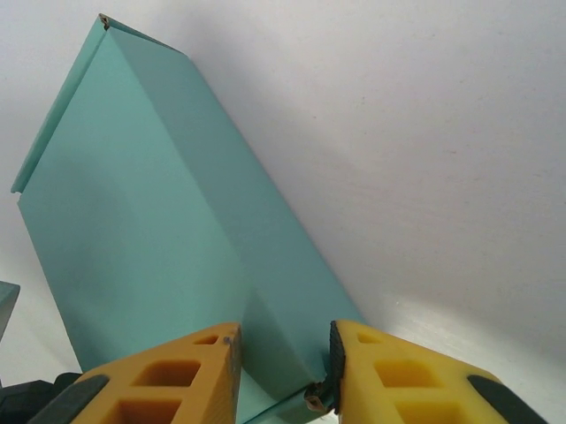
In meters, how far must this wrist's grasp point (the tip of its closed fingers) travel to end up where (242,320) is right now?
0.01

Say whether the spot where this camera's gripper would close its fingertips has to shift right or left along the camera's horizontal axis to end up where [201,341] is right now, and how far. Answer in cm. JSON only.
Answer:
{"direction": "left", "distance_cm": 2.0}

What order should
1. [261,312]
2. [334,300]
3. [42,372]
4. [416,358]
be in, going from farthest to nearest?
1. [42,372]
2. [334,300]
3. [261,312]
4. [416,358]

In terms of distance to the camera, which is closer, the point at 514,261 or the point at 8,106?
the point at 514,261

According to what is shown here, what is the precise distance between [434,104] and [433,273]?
0.05 metres

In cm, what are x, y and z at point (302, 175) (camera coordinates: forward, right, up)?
(13.3, 0.7, 1.4)

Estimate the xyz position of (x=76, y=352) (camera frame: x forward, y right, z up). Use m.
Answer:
(0.147, -0.090, -0.061)

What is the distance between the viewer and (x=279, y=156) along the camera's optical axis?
13.9cm

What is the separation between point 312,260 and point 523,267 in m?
0.06

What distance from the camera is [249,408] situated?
0.09 metres

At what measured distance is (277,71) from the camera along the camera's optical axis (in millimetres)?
138

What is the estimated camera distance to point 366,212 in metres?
0.12

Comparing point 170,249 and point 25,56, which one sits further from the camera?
point 25,56

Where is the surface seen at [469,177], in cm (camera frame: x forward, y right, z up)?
(10.4, 5.6, 1.0)

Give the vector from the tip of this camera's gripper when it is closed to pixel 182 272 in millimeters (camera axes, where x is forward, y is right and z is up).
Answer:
(12, -32, 17)

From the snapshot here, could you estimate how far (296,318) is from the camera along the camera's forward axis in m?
0.09

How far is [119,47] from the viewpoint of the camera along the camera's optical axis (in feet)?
0.39

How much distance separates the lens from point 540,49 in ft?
0.31

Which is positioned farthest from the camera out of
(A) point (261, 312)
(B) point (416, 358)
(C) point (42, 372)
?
(C) point (42, 372)

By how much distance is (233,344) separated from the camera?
0.265 ft

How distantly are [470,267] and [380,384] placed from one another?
0.196 feet

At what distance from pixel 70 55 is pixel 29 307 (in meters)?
0.18

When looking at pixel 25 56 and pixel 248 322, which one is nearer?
pixel 248 322

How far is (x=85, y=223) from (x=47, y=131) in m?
0.04

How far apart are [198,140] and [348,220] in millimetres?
59

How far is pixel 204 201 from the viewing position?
101 mm

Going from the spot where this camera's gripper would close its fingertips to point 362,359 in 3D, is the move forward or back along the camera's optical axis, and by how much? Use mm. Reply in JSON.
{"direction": "back", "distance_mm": 23}
